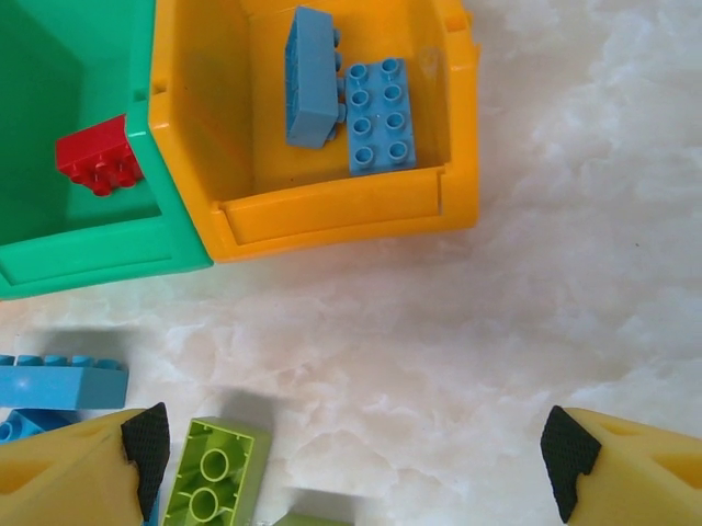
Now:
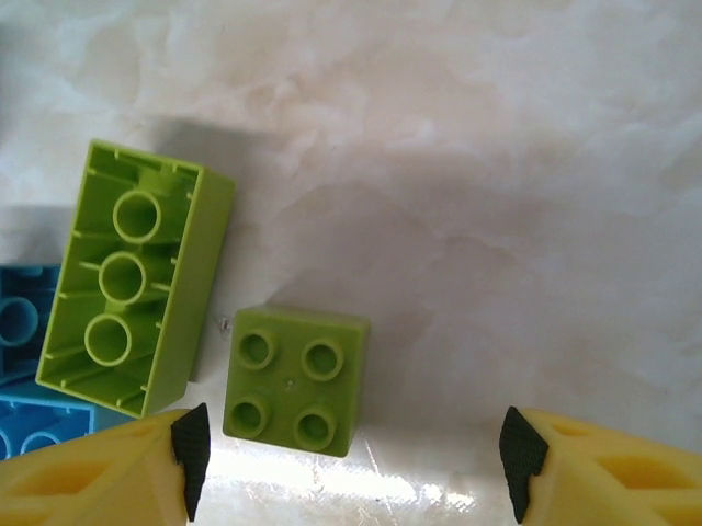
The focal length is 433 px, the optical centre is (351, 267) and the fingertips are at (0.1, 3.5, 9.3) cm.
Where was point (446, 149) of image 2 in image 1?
[396, 412]
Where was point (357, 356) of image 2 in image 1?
out of view
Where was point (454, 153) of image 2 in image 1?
[401, 415]
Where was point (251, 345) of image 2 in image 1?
out of view
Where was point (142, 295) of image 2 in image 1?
[215, 515]
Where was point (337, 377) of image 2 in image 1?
out of view
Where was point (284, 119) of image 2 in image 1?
[300, 391]
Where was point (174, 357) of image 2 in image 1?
out of view
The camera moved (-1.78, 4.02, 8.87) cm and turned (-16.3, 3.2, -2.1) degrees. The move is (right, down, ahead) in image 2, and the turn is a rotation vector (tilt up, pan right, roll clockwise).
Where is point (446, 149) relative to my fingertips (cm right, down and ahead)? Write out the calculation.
In image 1: (396, 412)
Lens distortion: small
With the camera's turn undone = (396, 412) rotated by (16.3, -3.2, 2.1) degrees = (367, 284)
Disparity in y = 284 - 149 = 135 px
Pixels from centre = 284 - 267 = 17 px
Depth = (focal length * move down - pixels from centre * move ahead) / disparity = (433 * 4.02 - 17 * 8.87) / 135 = (1740.66 - 150.79) / 135 = 1589.87 / 135 = 11.8 cm
Right of the camera = (x - centre x) * depth / focal length = (446 - 351) * 11.8 / 433 = 2.6 cm
Down from the camera = (y - centre y) * depth / focal length = (149 - 267) * 11.8 / 433 = -3.2 cm
From the fingertips = (right, down, depth) - fingertips = (2.6, -3.2, 11.8) - (0.1, 3.5, 9.3) = (2.5, -6.7, 2.5) cm
If I closed now, would that point be between the fingertips? no
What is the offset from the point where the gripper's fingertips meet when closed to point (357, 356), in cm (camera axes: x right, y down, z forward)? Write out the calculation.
In image 1: out of view, so can't triangulate
Estimated depth: about 10.0 cm
Right of the camera = (x - centre x) * depth / focal length = (357 - 351) * 10.0 / 433 = 0.1 cm
Down from the camera = (y - centre y) * depth / focal length = (356 - 267) * 10.0 / 433 = 2.1 cm
From the fingertips = (right, down, depth) - fingertips = (0.1, 2.1, 10.0) - (0.1, 3.5, 9.3) = (0.0, -1.4, 0.7) cm
If I closed now, would that point be between the fingertips? maybe
